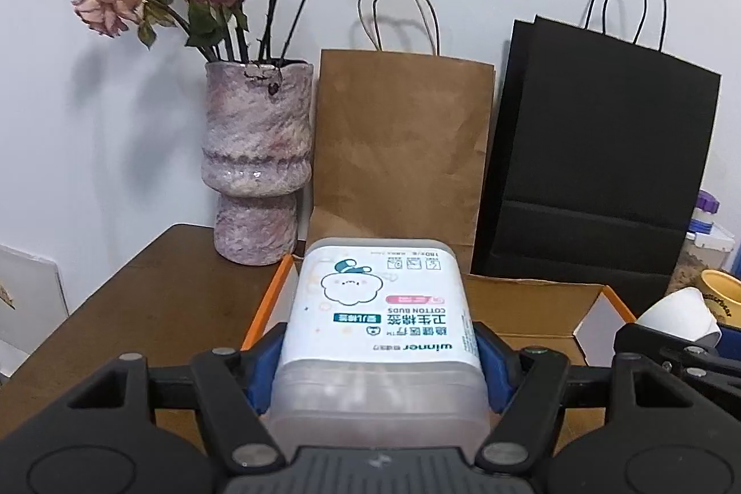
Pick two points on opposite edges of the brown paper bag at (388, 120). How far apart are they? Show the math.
Actual size ≈ 19.9 cm
Opposite edges: (317, 112), (487, 133)
Size in pixels = √((487 - 317)² + (133 - 112)²) = 171 px
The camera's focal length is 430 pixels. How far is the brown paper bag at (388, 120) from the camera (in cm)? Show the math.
Depth = focal length · actual size / size in pixels = 430 · 19.9 / 171 = 50.0 cm
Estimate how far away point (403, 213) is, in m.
0.494
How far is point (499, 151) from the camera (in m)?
0.472
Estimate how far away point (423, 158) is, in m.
0.475
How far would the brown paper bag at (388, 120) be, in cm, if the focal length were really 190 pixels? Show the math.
Depth = focal length · actual size / size in pixels = 190 · 19.9 / 171 = 22.1 cm
